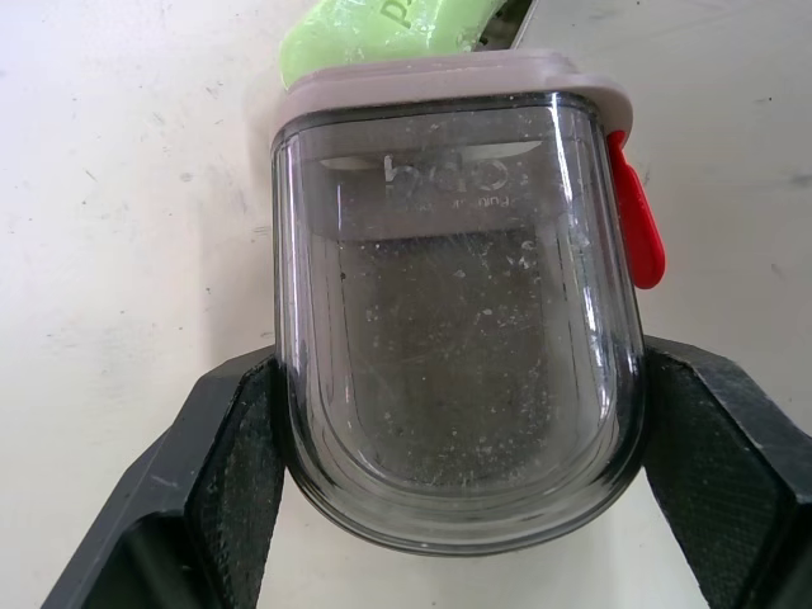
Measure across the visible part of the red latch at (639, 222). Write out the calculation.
Physical size: about 3.2 cm
Edge pixels: (621, 133), (652, 287)
Apparent size = sqrt((652 - 621)^2 + (287 - 133)^2) = 157 px
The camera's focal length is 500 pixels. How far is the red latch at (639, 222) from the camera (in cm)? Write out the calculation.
Depth = focal length * physical size / apparent size = 500 * 3.2 / 157 = 10.2 cm
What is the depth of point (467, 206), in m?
0.088
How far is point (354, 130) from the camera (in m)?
0.090
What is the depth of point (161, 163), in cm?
14.2
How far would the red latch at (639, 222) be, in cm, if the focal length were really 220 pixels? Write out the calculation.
Depth = focal length * physical size / apparent size = 220 * 3.2 / 157 = 4.5 cm
